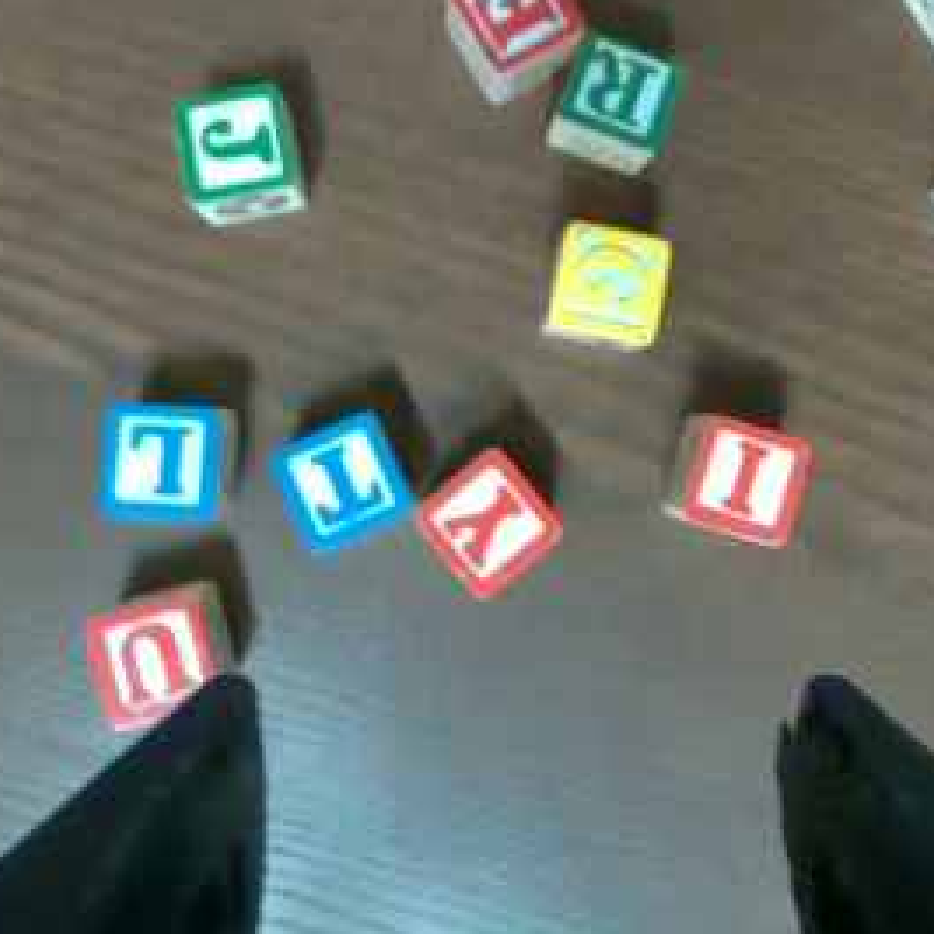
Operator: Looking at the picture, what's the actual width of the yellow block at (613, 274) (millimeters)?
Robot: roughly 29 millimeters
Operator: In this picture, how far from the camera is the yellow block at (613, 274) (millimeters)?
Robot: roughly 319 millimeters
